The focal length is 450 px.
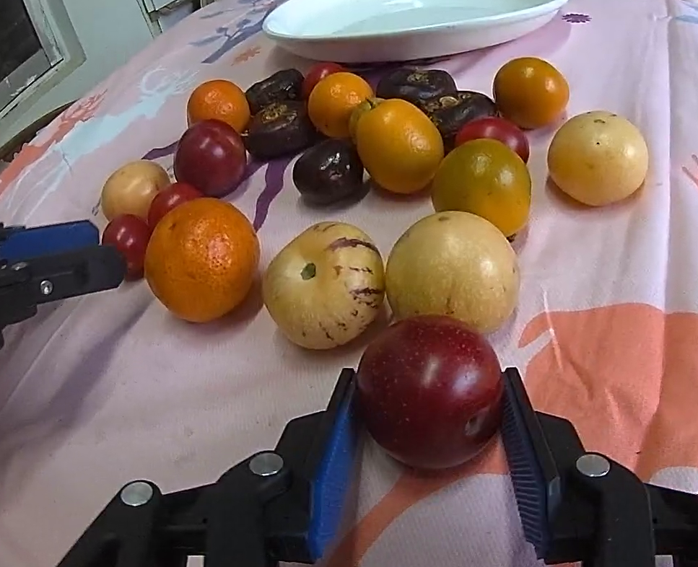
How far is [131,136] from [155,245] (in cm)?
23.8

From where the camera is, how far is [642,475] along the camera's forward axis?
0.303ft

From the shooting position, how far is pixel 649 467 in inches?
3.65

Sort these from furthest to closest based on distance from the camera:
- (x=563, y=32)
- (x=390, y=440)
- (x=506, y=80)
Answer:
(x=563, y=32) > (x=506, y=80) > (x=390, y=440)

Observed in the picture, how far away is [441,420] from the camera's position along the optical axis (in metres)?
0.096

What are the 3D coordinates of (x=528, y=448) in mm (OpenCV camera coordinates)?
(34, 33, 79)

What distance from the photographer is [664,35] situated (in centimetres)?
24.2

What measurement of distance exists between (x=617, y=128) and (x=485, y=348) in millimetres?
111

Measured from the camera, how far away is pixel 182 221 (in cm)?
15.6

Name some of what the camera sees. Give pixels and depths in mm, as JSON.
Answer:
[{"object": "red tomato", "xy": [125, 239], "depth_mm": 198}, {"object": "dark red plum", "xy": [429, 391], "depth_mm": 96}, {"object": "orange", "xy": [201, 257], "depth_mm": 152}]

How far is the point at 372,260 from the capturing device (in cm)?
13.6

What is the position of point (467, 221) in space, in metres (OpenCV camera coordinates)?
(0.034, -0.018, 0.126)

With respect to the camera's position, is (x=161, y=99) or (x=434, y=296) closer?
(x=434, y=296)

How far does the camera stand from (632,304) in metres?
0.125

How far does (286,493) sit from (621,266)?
0.131m

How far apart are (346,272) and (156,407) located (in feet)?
0.304

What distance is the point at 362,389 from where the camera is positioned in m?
0.108

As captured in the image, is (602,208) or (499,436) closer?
(499,436)
